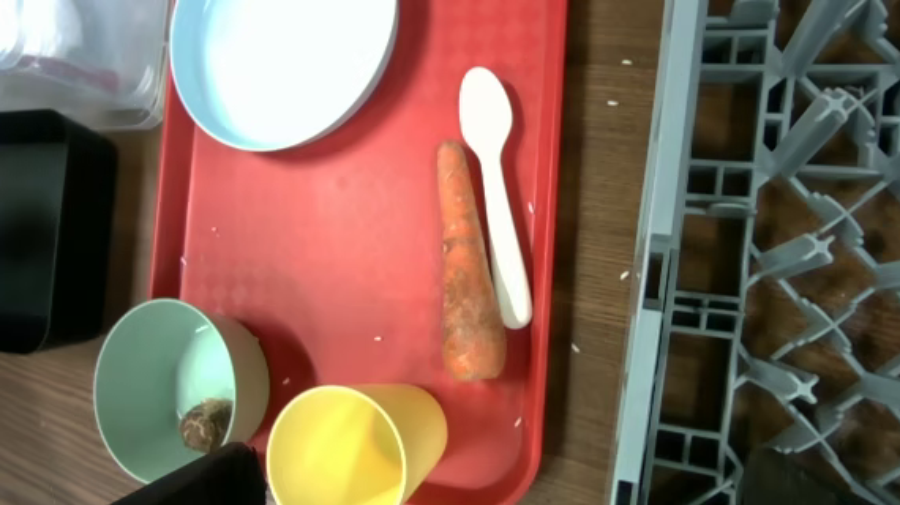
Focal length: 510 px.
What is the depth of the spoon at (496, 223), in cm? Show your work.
Actual span ≈ 15.7 cm
Opposite edges: (481, 68), (507, 325)
Span in the image = √((507 − 481)² + (325 − 68)²) = 258 px
Distance = focal length × actual span ÷ span in the image = 510 × 15.7 ÷ 258 = 31.0 cm
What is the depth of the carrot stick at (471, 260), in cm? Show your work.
Actual span ≈ 12.1 cm
Opposite edges: (469, 173), (475, 378)
Span in the image = √((475 − 469)² + (378 − 173)²) = 205 px
Distance = focal length × actual span ÷ span in the image = 510 × 12.1 ÷ 205 = 30.1 cm
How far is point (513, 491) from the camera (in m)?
0.288
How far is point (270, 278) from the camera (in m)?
0.361
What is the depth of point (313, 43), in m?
0.358
